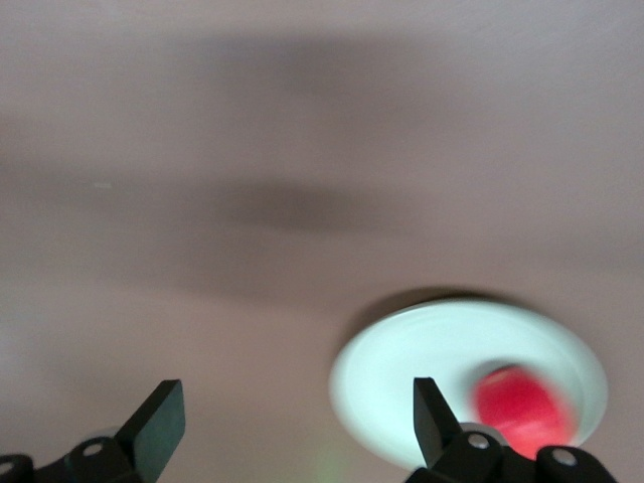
nearest pick (the green plate at pixel (404, 373), pixel (474, 191)):
Pixel (474, 191).
nearest pick (pixel (236, 451), pixel (620, 396)):
Pixel (620, 396).
nearest pick (pixel (317, 389), pixel (420, 101)):
Pixel (420, 101).
nearest pick (pixel (0, 190), pixel (284, 450)):
Pixel (0, 190).
